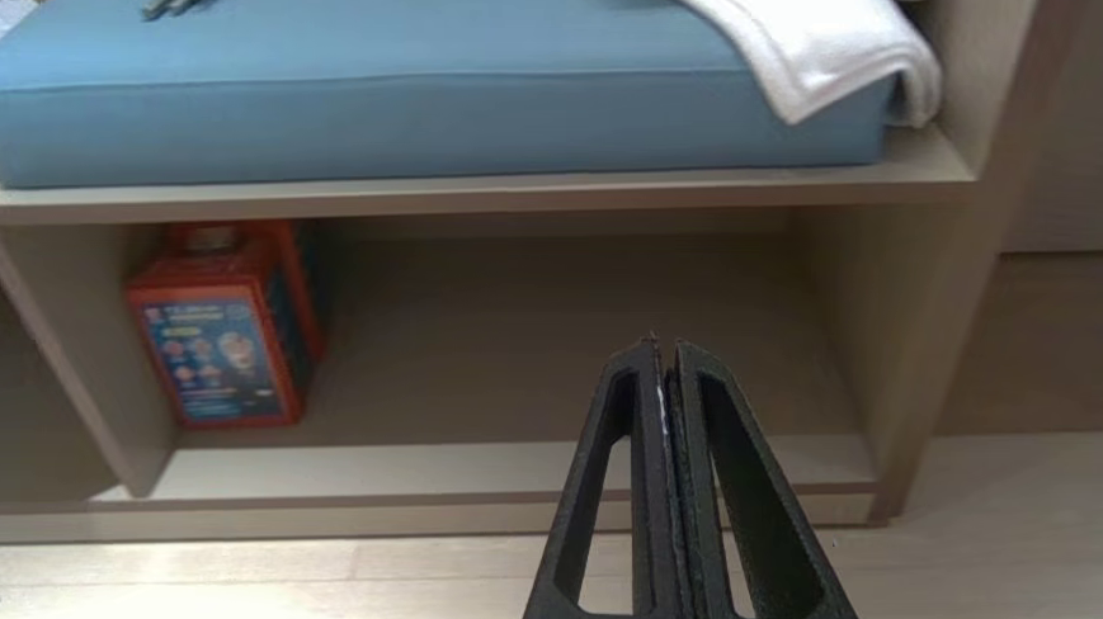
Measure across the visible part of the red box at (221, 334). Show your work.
Real span ≈ 19.7 cm
Edge pixels: (201, 251), (243, 425)
Apparent span = √((243 − 201)² + (425 − 251)²) = 179 px
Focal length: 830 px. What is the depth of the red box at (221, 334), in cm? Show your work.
Depth = focal length × real span ÷ apparent span = 830 × 19.7 ÷ 179 = 91.3 cm
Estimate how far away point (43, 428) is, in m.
0.95
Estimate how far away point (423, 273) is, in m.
1.15
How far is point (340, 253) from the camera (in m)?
1.18
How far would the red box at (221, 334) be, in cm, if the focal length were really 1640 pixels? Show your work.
Depth = focal length × real span ÷ apparent span = 1640 × 19.7 ÷ 179 = 180.5 cm
